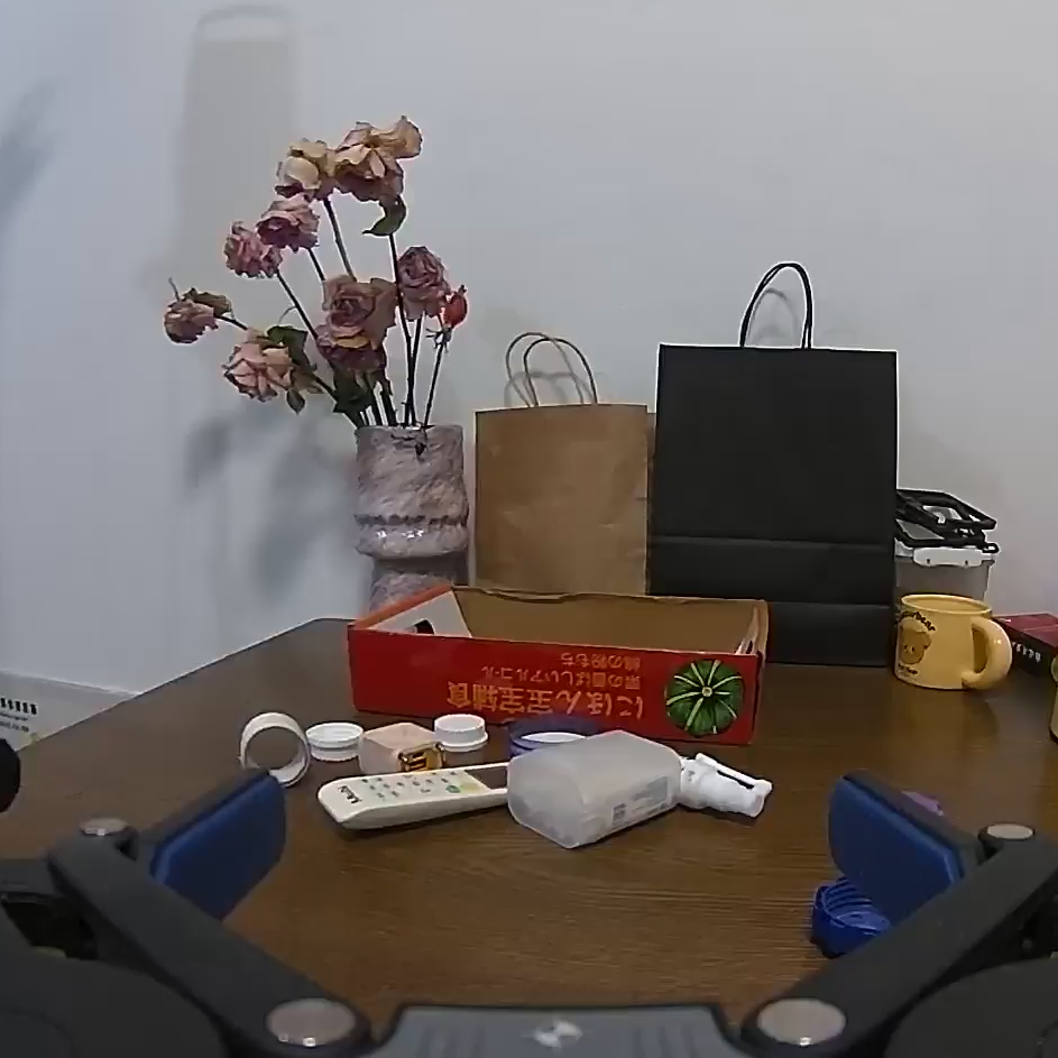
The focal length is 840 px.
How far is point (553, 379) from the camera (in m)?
0.97
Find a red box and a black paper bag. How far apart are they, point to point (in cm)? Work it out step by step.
Red box: pixel (672, 669), depth: about 60.2 cm
Black paper bag: pixel (772, 461), depth: about 82.6 cm
Difference in the image plane: about 22.9 cm
Depth difference = 82.6 - 60.2 = 22.4 cm
Distance = sqrt(difference in the image plane^2 + depth difference^2) = sqrt(22.9^2 + 22.4^2) = 32.0 cm
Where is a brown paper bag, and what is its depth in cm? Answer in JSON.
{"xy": [560, 471], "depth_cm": 92.3}
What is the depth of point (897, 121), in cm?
83.1
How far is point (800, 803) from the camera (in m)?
0.49
